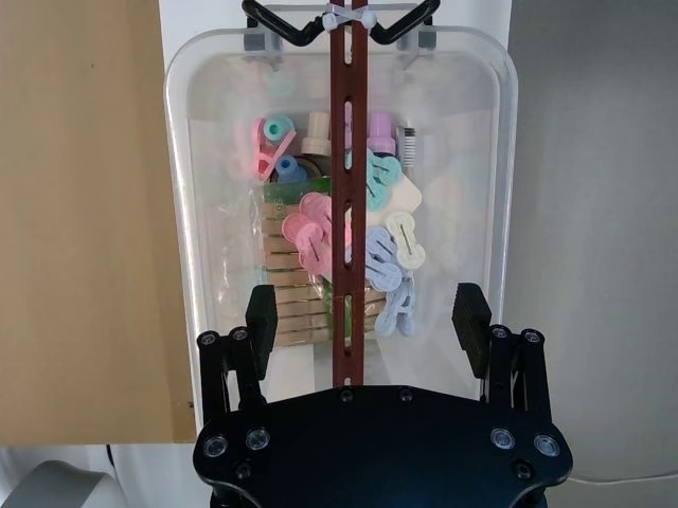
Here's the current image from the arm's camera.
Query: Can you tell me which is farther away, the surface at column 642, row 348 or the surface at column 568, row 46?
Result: The surface at column 642, row 348.
